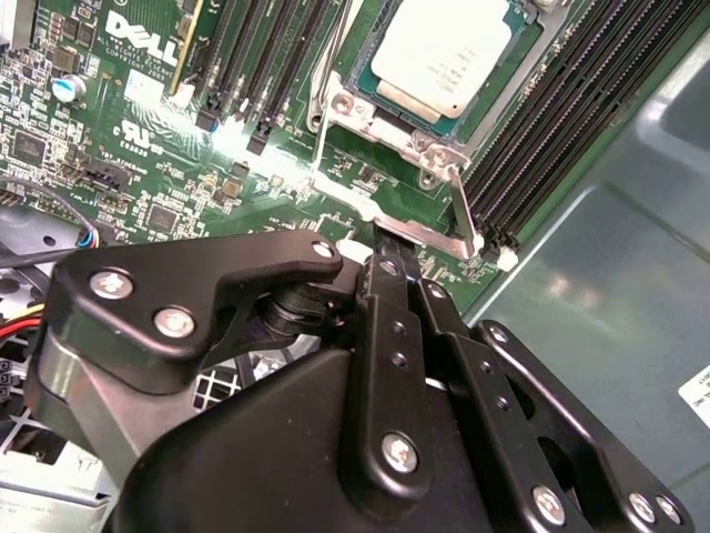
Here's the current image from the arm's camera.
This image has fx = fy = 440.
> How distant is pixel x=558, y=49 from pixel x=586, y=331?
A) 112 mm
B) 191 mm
A
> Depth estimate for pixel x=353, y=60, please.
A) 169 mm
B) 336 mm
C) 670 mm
A
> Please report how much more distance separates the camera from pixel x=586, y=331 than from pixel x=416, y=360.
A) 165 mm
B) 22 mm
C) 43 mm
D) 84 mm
D
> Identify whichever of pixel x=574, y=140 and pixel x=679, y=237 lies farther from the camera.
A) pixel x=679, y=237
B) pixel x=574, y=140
B
